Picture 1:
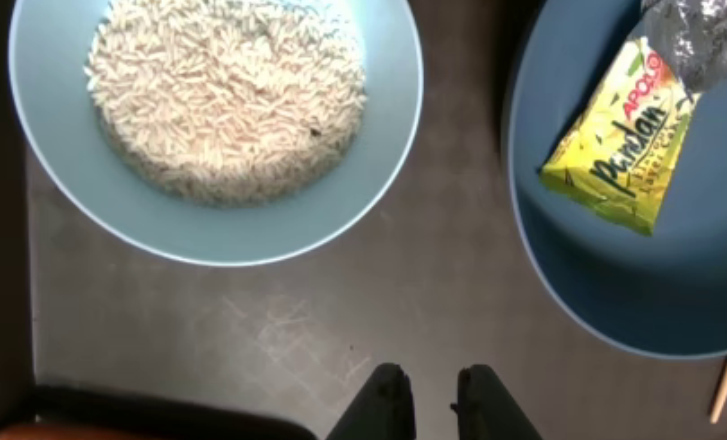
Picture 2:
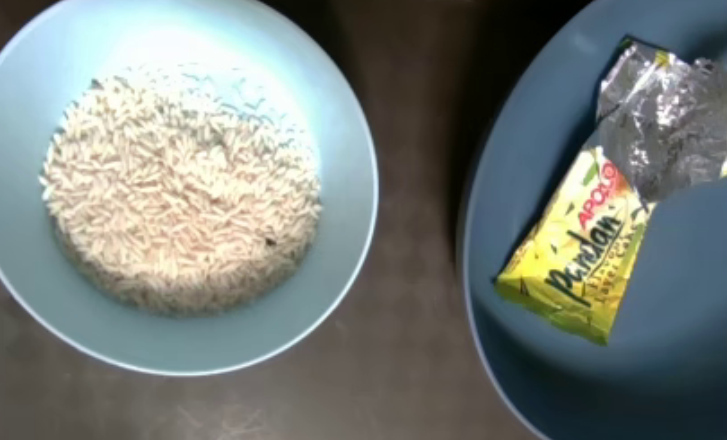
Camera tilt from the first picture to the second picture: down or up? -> up
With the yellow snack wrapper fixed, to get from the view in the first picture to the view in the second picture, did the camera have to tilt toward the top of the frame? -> yes
